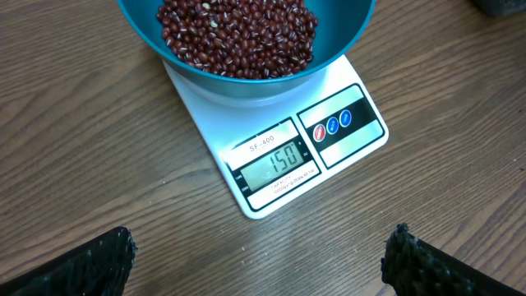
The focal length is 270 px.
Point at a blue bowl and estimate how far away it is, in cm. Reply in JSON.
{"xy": [343, 15], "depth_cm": 20.2}
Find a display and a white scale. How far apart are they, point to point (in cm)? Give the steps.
Display: pixel (271, 167), depth ≈ 22.3 cm
White scale: pixel (285, 139), depth ≈ 22.7 cm
Gap in the image plane ≈ 2.6 cm
Depth gap = 22.7 - 22.3 = 0.4 cm
Straight-line distance = √(gap in the image plane² + depth gap²) = √(2.6² + 0.4²) = 2.6 cm
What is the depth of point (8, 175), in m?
0.216
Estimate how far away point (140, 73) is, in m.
0.248
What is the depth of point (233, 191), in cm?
21.6
